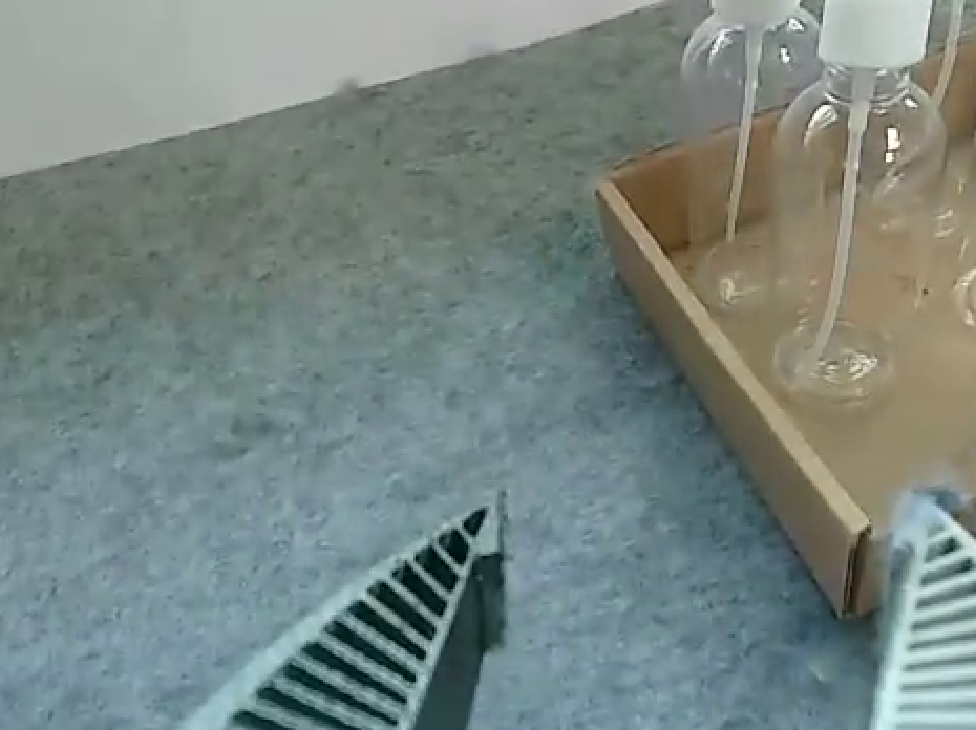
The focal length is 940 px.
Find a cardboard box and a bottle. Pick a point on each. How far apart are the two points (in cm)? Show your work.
Cardboard box: pixel (796, 466), depth ≈ 22.5 cm
Bottle: pixel (861, 141), depth ≈ 22.4 cm
Offset in the image plane ≈ 7.8 cm
Depth offset = 22.5 − 22.4 = 0.1 cm
Distance = √(offset in the image plane² + depth offset²) = √(7.8² + 0.1²) = 7.8 cm
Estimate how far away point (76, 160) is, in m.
0.452
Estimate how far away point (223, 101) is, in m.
0.445
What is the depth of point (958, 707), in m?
0.088
